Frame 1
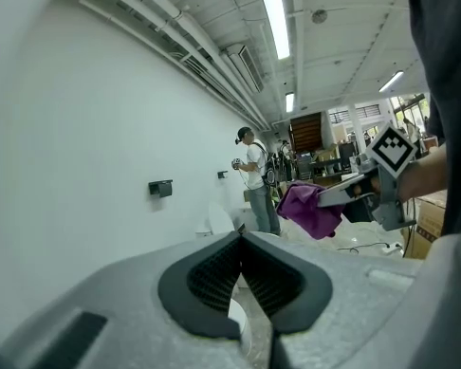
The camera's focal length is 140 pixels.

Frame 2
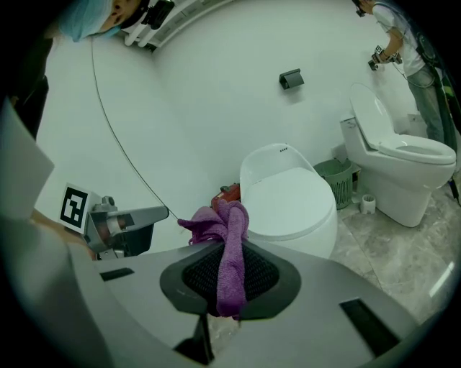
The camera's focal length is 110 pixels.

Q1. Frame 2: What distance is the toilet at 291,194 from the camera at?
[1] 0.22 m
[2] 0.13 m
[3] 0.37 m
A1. 3

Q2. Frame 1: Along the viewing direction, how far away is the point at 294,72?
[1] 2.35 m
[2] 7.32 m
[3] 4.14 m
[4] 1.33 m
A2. 1

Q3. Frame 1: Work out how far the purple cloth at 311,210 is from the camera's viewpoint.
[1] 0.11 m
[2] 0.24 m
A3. 2

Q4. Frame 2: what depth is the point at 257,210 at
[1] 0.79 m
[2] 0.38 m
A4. 2

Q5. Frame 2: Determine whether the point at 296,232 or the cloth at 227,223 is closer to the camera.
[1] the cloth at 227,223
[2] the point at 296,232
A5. 1

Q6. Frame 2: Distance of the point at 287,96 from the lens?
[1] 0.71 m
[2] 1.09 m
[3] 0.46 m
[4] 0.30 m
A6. 1

